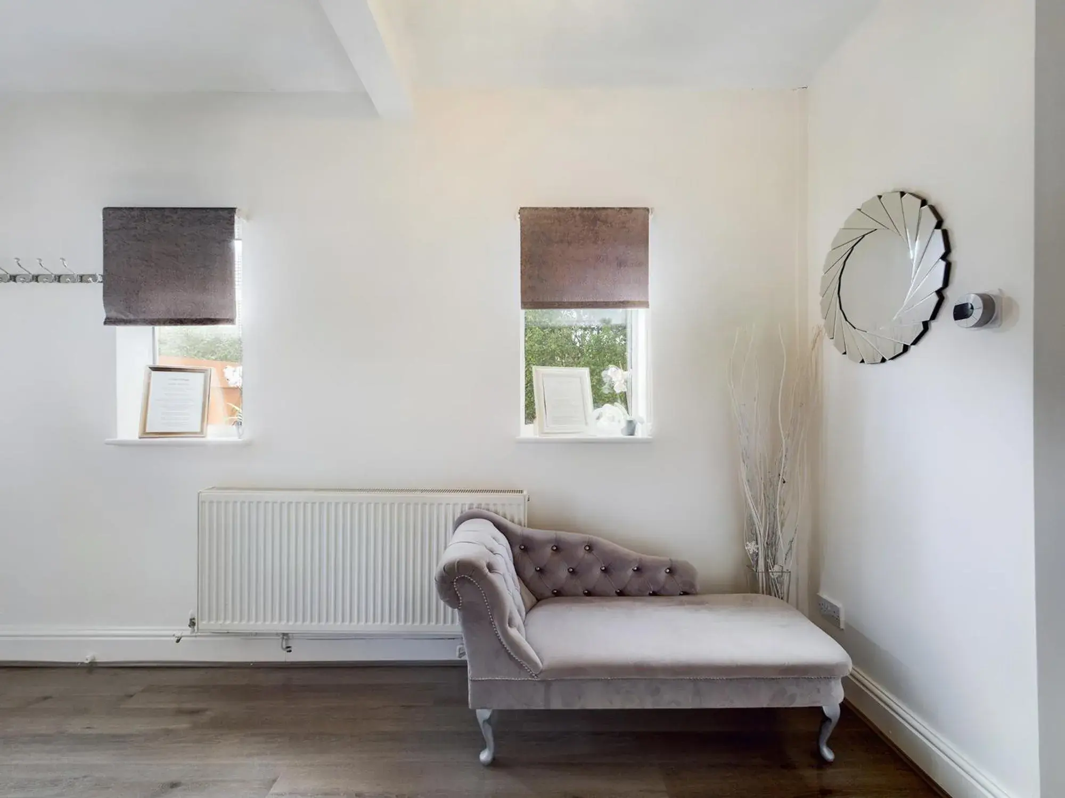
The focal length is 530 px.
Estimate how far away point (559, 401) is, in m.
2.564
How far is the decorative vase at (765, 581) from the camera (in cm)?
235.0
